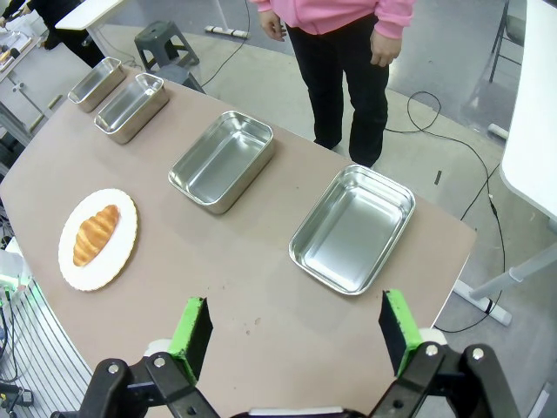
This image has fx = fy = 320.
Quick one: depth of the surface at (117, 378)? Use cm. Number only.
8

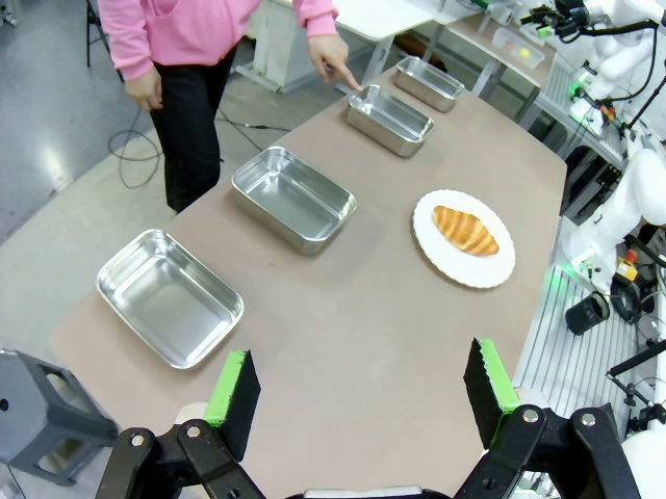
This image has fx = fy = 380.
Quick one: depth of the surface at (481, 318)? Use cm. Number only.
62

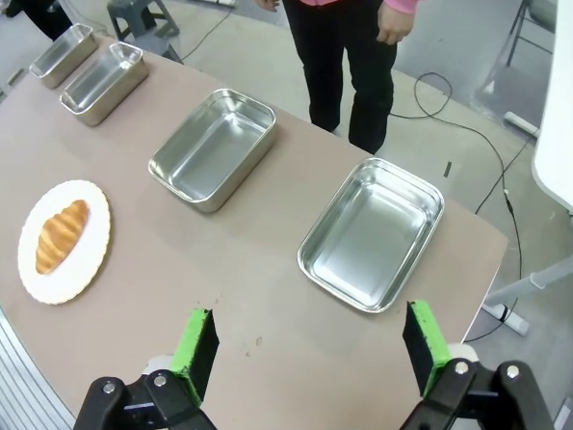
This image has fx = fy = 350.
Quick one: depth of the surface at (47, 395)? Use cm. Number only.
53

